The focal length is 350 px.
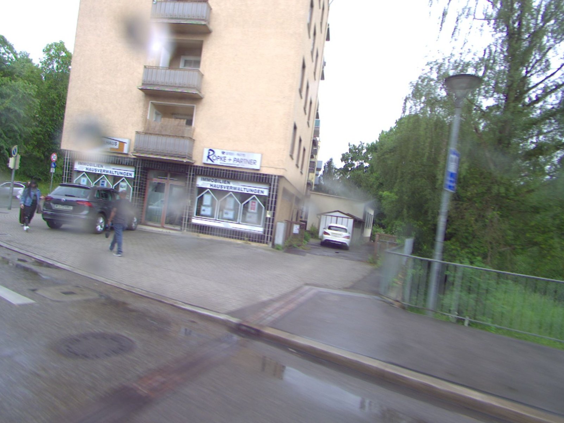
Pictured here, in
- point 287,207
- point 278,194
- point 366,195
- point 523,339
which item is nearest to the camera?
point 278,194

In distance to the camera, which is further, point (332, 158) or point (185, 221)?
point (332, 158)

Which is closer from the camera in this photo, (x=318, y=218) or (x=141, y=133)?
(x=141, y=133)

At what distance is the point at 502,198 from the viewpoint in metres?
18.4

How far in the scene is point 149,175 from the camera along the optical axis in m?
16.5

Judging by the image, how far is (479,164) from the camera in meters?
19.9

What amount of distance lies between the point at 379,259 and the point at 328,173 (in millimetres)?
42628

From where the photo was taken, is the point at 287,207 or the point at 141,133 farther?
the point at 287,207

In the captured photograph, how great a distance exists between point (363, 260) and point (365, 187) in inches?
1534

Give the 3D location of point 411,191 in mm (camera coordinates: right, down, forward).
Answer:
(9522, -1422, 26111)

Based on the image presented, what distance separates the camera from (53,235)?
10.7m

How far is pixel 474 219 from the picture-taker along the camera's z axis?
18.9 meters

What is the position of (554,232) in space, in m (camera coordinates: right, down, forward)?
(11.33, 0.84, 15.04)

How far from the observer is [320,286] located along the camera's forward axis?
7.92 meters

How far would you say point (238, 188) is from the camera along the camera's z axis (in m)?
15.5

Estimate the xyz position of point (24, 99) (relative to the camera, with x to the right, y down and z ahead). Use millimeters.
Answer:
(-31658, -13184, 41621)

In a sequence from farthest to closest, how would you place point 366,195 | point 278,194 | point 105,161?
point 366,195, point 105,161, point 278,194

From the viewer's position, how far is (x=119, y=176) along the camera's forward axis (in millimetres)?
16308

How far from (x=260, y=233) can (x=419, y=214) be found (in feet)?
64.5

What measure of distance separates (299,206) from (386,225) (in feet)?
88.3

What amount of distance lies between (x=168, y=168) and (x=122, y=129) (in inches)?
118

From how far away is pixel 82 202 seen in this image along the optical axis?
444 inches

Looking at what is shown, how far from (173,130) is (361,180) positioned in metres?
42.5
